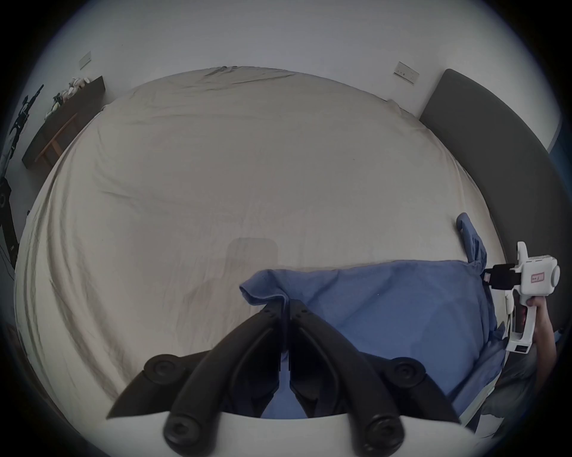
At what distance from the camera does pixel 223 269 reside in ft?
0.524

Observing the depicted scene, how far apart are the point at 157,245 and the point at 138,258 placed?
0.100ft

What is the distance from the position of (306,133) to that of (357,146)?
0.372ft

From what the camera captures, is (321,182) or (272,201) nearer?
(272,201)

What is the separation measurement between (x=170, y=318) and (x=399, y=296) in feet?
0.848

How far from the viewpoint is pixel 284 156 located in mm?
255

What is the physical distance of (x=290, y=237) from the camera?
188mm

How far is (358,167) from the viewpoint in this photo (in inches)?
10.82

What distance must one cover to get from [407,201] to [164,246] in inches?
14.90

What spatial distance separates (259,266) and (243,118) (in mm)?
313

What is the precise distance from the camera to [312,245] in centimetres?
18.7

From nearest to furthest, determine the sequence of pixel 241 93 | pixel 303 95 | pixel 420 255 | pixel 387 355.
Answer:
1. pixel 387 355
2. pixel 420 255
3. pixel 241 93
4. pixel 303 95

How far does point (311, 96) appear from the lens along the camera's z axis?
0.441m

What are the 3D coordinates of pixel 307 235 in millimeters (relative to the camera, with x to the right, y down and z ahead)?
(24, 7, 193)

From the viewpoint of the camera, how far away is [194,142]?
9.73 inches

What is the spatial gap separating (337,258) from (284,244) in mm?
63

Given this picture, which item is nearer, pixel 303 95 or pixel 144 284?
pixel 144 284

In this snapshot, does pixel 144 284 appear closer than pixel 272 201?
Yes

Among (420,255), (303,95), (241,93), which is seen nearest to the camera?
(420,255)

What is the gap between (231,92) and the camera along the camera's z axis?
0.385m

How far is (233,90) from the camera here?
400 millimetres

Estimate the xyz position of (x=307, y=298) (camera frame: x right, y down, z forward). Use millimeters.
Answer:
(20, 67, 155)

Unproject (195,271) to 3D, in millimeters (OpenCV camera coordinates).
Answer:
(-92, 43, 154)
